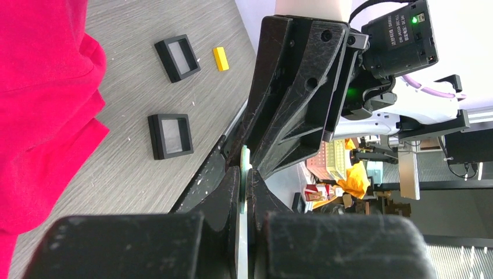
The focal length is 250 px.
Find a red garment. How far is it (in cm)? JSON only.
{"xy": [52, 56], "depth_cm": 19.3}
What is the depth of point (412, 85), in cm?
35.0
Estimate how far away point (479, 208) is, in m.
3.394
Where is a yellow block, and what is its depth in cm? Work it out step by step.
Pixel: (220, 54)
Opposite edges: (217, 47), (224, 70)
Apparent span = sqrt((224 - 217)^2 + (70 - 47)^2) = 24 px
Actual span ≈ 5.3 cm
Depth = focal length * actual span / apparent span = 250 * 5.3 / 24 = 55.2 cm
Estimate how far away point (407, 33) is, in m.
0.213
